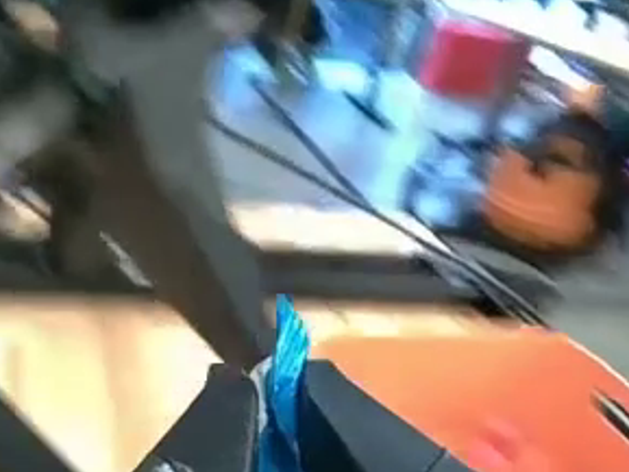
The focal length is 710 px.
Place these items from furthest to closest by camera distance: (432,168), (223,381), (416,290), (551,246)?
(432,168) > (551,246) > (416,290) > (223,381)

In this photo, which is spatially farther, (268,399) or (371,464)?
(268,399)

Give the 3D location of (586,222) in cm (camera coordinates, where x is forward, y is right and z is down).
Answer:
(305.3, 108.9, -4.6)

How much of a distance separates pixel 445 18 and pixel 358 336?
3.714 meters

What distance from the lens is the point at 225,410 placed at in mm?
85

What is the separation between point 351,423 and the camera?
0.083m

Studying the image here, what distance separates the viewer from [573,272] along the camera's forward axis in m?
3.063

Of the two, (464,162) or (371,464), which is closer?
(371,464)

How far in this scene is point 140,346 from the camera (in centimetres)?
49.5

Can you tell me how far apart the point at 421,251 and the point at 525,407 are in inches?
10.12

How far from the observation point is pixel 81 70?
14.3 centimetres

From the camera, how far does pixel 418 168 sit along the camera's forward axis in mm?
3539

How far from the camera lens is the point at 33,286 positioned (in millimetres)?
523

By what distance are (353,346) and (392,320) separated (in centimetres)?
19.7

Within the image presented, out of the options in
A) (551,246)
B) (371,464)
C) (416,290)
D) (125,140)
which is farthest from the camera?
(551,246)

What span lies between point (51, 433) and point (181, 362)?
118 mm

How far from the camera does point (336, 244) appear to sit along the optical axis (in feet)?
2.323

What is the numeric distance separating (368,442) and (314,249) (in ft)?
2.006

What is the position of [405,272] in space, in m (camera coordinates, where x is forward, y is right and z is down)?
(0.685, 0.083, 0.036)

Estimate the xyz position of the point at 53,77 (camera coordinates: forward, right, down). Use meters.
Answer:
(0.143, -0.054, -0.033)

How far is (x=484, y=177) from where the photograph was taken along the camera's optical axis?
348.8 cm

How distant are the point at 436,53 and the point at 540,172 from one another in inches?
47.71
